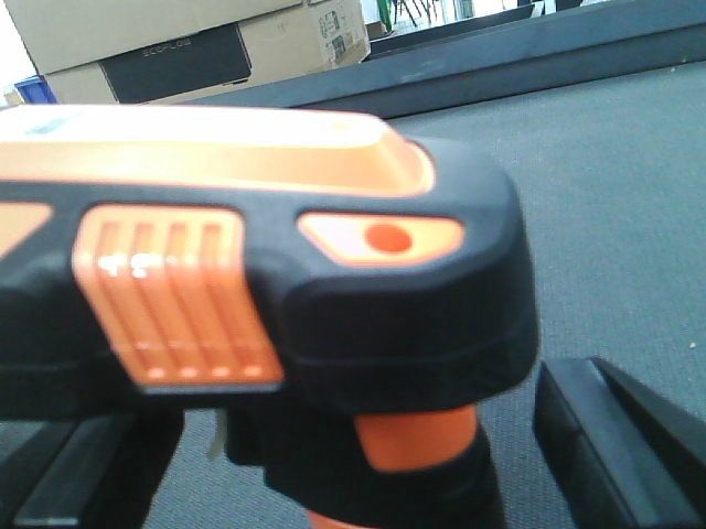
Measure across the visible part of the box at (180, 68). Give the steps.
Actual size: about 51.1 cm
Edges: (57, 98), (363, 24)
Size in the image = sqrt((363 - 57)^2 + (98 - 24)^2) = 315 px
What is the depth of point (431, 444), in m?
0.082
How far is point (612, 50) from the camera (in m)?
0.616
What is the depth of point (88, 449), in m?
0.084
